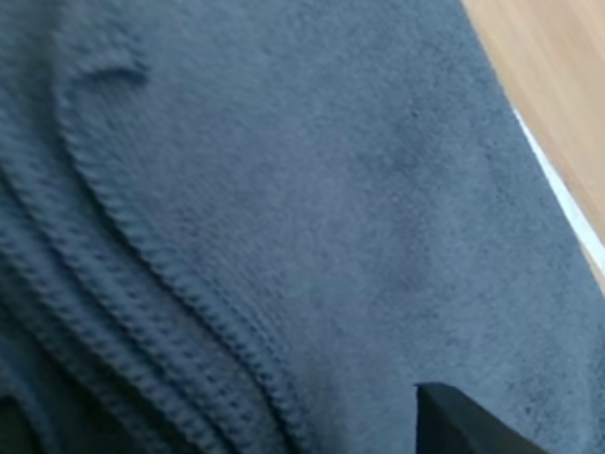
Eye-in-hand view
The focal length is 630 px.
Q1. Find the depth of the point at (279, 180).
A1. 14.2 cm.

Q2. Find the depth of the point at (179, 403).
A2. 10.5 cm.

Q3. Find the depth of the point at (10, 12).
A3. 11.4 cm.

Q4. Find the depth of the point at (175, 104).
A4. 13.0 cm.

Q5. Find the depth of the point at (439, 236).
A5. 17.1 cm.

